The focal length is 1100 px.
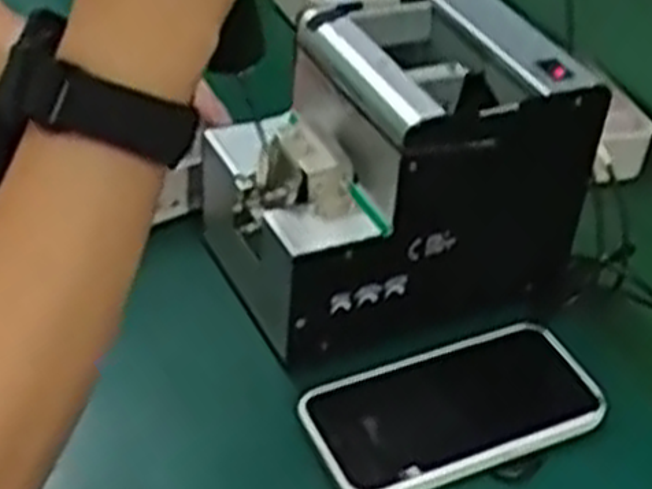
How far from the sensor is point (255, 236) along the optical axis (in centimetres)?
58.6

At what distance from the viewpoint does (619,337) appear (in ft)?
2.027

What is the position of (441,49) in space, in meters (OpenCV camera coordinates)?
(0.066, -0.111, 0.627)

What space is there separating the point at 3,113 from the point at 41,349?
0.321 feet

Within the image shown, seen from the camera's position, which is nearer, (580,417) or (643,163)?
(580,417)

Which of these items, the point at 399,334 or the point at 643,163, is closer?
the point at 399,334

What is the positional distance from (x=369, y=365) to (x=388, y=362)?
0.039 ft

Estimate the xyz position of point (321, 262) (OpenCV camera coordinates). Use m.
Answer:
(-0.002, 0.009, 0.552)

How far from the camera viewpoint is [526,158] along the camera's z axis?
0.569m

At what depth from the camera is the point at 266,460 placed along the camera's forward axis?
0.617 metres

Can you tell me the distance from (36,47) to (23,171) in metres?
0.050

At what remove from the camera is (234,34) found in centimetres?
47.9

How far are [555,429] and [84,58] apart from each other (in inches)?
11.68

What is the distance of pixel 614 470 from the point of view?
60.9 centimetres

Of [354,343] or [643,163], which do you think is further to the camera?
[643,163]

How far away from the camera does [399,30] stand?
0.629 meters

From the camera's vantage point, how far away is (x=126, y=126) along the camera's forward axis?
42.0cm

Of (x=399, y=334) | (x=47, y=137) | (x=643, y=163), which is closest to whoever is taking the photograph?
(x=47, y=137)

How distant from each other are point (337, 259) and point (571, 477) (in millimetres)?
199

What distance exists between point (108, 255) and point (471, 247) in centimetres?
23.3

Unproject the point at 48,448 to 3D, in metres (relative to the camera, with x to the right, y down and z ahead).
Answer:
(-0.107, 0.079, 0.427)

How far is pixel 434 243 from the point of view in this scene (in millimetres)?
575

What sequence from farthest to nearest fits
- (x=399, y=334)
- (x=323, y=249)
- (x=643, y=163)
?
(x=643, y=163)
(x=399, y=334)
(x=323, y=249)
